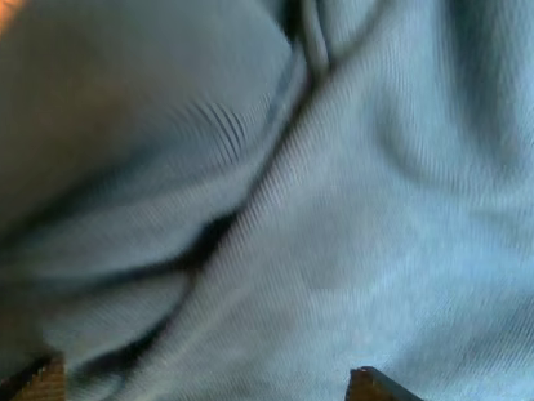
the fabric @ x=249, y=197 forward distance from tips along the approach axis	0.05 m
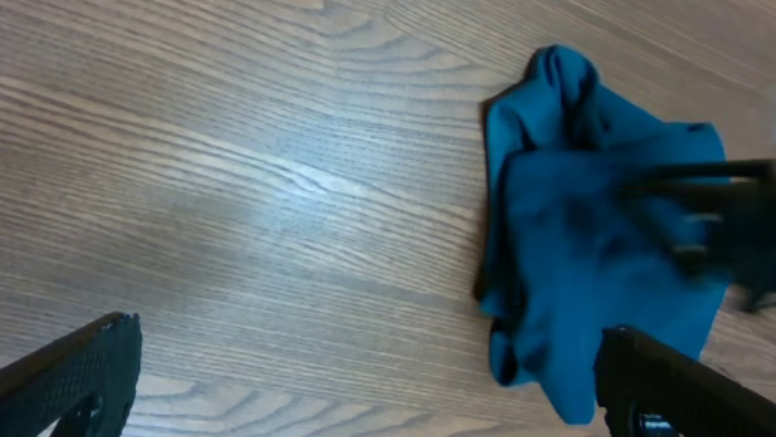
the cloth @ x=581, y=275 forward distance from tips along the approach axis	0.22 m
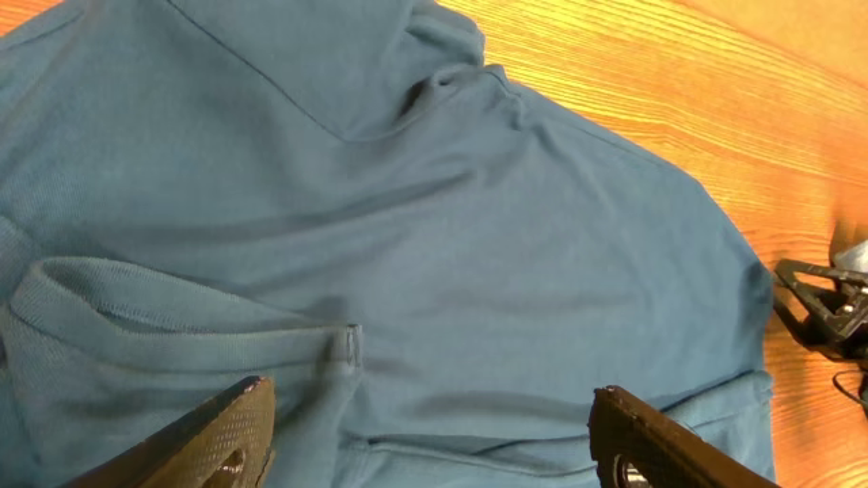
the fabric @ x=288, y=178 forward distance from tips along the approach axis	0.18 m
